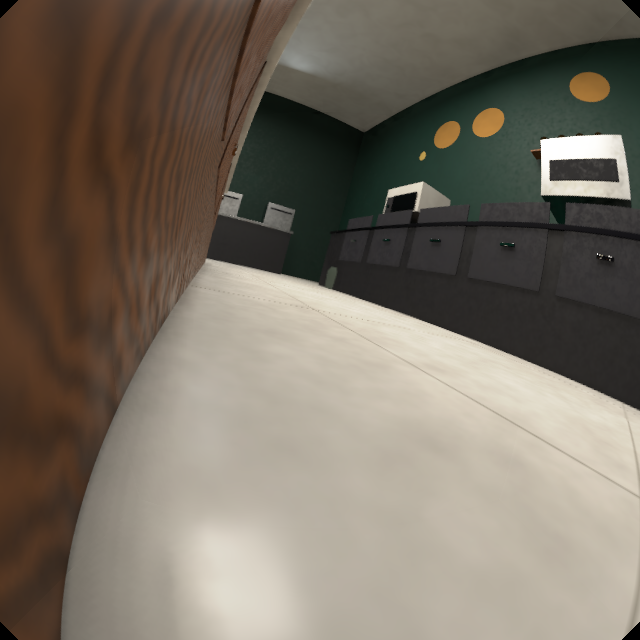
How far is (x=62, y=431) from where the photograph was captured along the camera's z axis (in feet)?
0.20

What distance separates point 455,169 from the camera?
116.30 inches

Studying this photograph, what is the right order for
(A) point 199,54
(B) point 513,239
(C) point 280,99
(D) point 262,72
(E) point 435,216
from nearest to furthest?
1. (A) point 199,54
2. (D) point 262,72
3. (B) point 513,239
4. (E) point 435,216
5. (C) point 280,99

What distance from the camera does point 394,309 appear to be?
249.7 cm

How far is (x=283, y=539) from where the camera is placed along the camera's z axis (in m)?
0.09

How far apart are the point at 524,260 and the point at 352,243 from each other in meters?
2.34

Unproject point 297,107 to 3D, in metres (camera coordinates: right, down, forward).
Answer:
(-0.521, -4.923, 4.755)

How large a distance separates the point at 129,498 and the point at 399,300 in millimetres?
2531

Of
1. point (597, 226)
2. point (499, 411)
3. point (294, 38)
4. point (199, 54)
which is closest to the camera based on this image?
point (199, 54)

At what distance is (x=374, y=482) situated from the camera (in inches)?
5.90

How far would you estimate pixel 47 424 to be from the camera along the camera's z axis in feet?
0.16

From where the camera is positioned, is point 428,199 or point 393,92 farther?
point 393,92

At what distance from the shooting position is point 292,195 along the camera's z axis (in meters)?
5.33

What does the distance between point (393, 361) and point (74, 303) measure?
49.3cm

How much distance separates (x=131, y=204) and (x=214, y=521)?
6.55 inches

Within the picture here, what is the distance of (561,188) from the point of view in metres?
1.10

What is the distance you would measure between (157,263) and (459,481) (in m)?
0.33

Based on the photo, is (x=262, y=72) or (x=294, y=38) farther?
(x=294, y=38)

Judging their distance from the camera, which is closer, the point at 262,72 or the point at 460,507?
the point at 460,507

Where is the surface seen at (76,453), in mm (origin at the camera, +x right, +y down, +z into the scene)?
(-105, 58, 69)

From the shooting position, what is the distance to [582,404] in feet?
1.56

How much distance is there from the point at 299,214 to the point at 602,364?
568.2 centimetres

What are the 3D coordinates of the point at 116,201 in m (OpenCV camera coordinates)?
(-0.094, -0.055, 0.088)
